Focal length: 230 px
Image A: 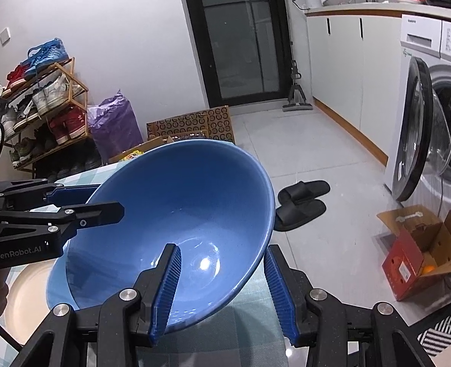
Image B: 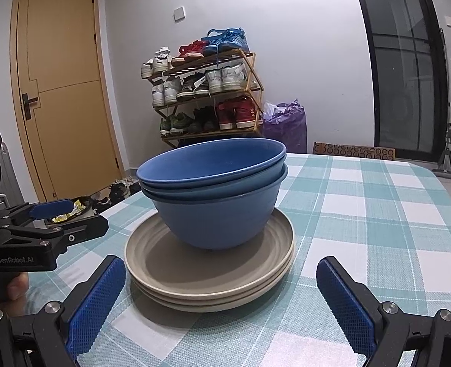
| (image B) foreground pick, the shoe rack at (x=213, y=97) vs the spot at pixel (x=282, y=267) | The spot at pixel (x=282, y=267). |
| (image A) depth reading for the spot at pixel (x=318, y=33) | 1.4 m. |
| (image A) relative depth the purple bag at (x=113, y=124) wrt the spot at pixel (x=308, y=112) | -0.8 m. |
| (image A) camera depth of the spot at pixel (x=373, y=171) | 1.1 m. |
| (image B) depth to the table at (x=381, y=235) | 0.3 m. |
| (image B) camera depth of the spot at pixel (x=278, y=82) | 1.3 m. |
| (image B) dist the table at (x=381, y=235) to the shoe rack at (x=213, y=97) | 1.2 m. |
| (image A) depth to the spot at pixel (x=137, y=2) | 0.9 m. |
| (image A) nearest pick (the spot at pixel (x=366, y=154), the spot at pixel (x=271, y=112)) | The spot at pixel (x=366, y=154). |
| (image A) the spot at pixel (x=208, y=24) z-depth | 1.5 m. |
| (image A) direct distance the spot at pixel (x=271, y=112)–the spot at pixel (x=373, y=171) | 1.1 m. |
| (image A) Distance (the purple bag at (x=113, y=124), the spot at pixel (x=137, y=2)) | 0.7 m. |
